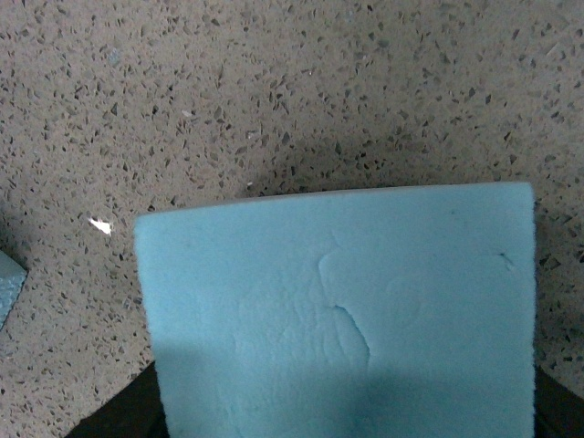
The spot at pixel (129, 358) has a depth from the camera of 13 cm.
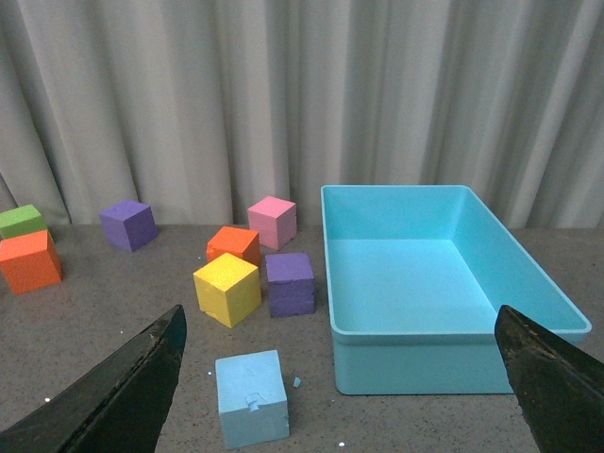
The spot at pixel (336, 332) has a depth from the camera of 33 cm.
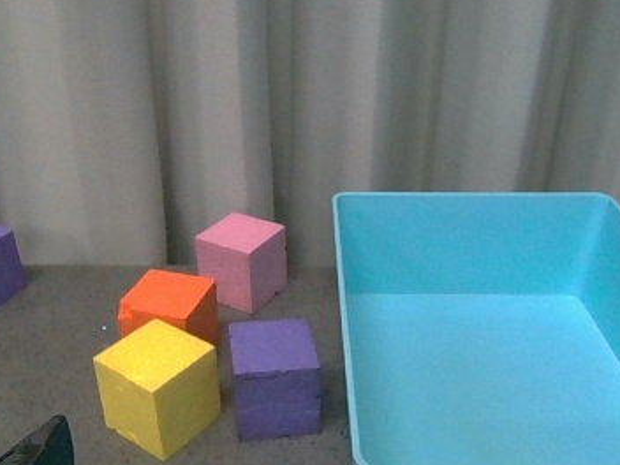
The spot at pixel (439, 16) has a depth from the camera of 65 cm.
